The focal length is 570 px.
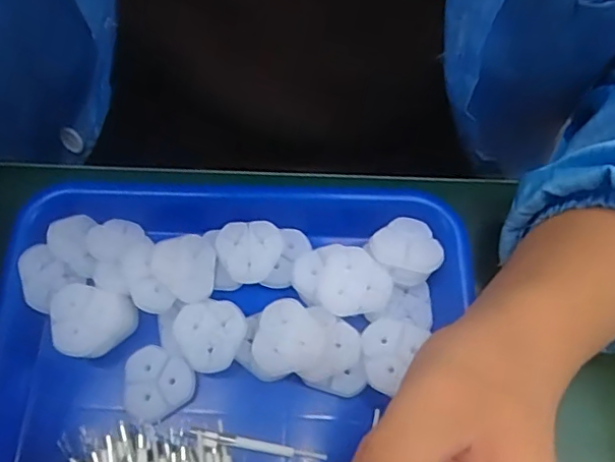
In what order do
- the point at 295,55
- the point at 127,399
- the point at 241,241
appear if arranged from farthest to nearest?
the point at 295,55 → the point at 241,241 → the point at 127,399

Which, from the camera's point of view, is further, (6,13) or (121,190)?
(121,190)

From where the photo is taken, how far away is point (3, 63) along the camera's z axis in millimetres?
314

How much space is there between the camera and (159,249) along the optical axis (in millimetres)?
298

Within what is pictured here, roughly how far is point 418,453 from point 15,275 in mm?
230

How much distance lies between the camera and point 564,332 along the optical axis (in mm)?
230

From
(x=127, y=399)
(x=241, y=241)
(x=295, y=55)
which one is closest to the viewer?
(x=127, y=399)

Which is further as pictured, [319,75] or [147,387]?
[319,75]

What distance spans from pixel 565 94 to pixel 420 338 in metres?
0.166

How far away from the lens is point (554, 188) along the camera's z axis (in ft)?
0.934

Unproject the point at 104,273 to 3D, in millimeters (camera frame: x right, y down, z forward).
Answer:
(-110, 23, 299)

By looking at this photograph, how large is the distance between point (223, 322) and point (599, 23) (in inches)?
9.21

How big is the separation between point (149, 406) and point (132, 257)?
0.078 m

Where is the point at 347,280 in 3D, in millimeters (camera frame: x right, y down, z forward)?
(20, 26, 298)

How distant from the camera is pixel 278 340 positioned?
0.943 feet

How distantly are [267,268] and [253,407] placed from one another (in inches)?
2.93

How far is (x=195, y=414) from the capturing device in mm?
288

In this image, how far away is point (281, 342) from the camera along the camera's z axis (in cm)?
28.7

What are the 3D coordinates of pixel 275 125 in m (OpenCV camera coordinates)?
(-0.024, -0.079, 0.431)

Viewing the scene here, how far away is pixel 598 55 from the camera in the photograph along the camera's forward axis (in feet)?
1.039

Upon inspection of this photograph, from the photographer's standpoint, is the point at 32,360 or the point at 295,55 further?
the point at 295,55

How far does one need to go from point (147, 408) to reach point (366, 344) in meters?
0.117

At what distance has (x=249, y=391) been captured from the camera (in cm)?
30.0
